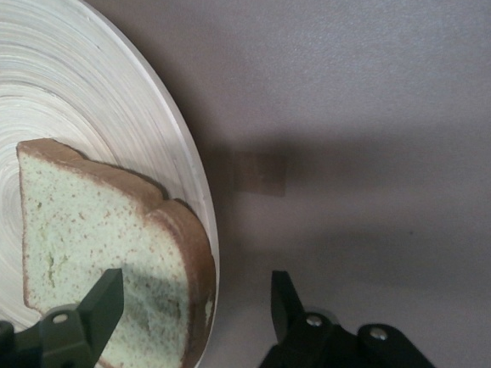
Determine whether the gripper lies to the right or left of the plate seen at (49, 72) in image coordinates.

Right

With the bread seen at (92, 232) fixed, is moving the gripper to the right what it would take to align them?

No

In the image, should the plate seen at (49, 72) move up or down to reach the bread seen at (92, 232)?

Down

